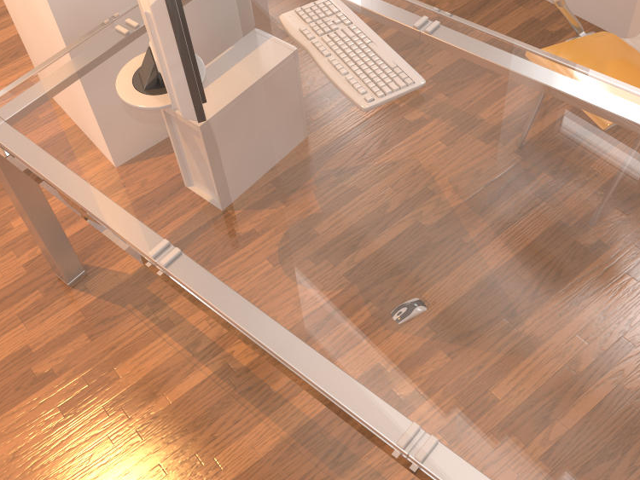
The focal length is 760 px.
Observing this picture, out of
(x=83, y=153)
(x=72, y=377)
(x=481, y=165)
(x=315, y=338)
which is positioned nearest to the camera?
(x=315, y=338)

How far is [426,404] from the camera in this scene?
4.57ft

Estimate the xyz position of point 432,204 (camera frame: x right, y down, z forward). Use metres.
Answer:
(0.25, -0.08, 1.68)

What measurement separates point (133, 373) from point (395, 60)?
122cm

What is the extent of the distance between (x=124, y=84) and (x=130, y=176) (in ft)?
1.09

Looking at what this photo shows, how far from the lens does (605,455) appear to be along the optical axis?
51.7 inches

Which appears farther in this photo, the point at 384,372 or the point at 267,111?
the point at 267,111

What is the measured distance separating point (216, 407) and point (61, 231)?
75 cm

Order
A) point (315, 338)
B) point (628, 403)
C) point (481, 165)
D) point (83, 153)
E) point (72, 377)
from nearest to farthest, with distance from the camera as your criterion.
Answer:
1. point (628, 403)
2. point (315, 338)
3. point (481, 165)
4. point (83, 153)
5. point (72, 377)

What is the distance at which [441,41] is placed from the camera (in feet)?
6.62

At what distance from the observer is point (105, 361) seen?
7.74 feet

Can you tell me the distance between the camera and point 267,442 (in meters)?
2.16

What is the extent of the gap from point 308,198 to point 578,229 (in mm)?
579

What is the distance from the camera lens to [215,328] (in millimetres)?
2402

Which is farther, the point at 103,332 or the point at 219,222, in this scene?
the point at 103,332

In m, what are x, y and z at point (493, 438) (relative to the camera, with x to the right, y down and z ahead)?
(0.30, 0.35, 1.34)

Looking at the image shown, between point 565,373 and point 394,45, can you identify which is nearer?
point 565,373

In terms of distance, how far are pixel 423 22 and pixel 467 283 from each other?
2.84ft

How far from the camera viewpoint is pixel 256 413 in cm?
221

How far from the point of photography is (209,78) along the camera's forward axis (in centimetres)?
200

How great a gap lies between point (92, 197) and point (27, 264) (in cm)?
100

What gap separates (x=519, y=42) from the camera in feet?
6.54

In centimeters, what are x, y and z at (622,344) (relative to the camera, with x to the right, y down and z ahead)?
(56, 19, 144)
